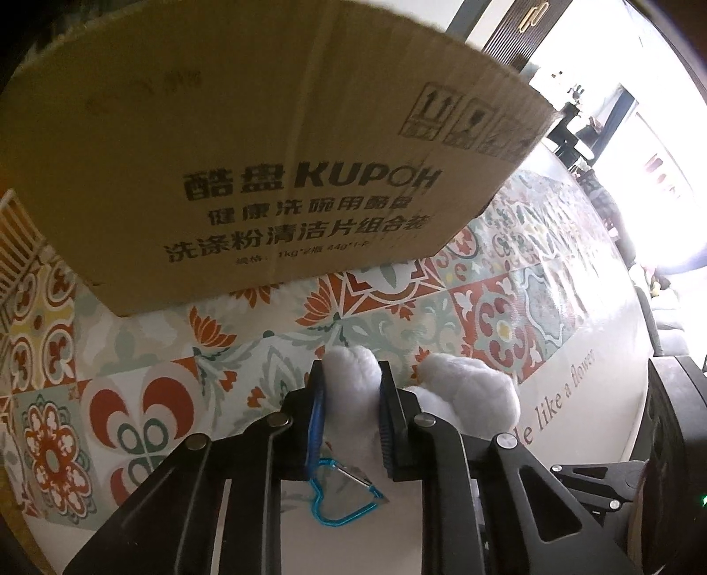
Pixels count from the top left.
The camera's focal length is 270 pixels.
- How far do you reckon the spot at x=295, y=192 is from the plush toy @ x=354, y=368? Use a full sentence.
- The distance separating the spot at x=295, y=192 and the plush toy @ x=354, y=368 is roughly 2.7 in.
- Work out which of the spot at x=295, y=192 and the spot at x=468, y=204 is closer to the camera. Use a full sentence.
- Looking at the spot at x=295, y=192 and the spot at x=468, y=204, what sits nearer the lens is the spot at x=295, y=192.
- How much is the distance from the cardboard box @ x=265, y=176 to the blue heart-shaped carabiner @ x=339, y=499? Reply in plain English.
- Straight-line distance, the cardboard box @ x=265, y=176 to the blue heart-shaped carabiner @ x=339, y=499: 6.4 in.
